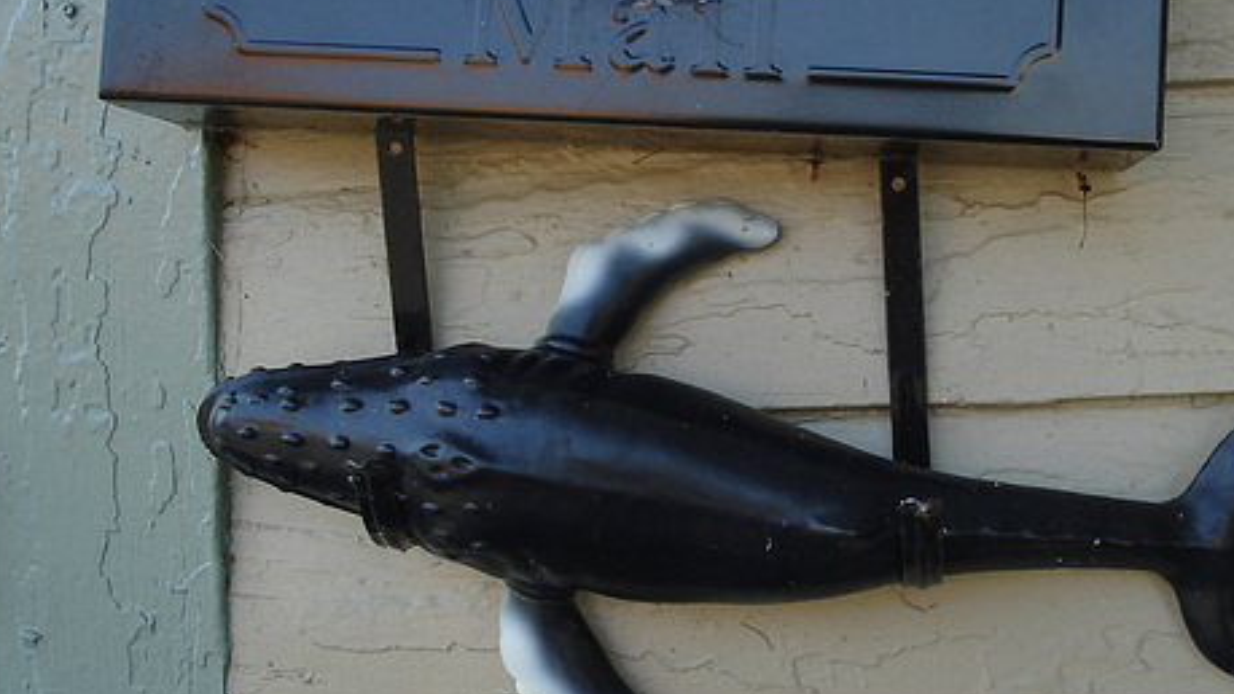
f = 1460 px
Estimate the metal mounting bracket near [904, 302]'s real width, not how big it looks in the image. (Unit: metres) 0.016 metres
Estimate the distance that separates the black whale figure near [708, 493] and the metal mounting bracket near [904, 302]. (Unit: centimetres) 10.8 centimetres
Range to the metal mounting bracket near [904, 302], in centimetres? 56.8 centimetres
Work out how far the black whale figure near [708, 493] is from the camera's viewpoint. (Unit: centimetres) 53.0 centimetres
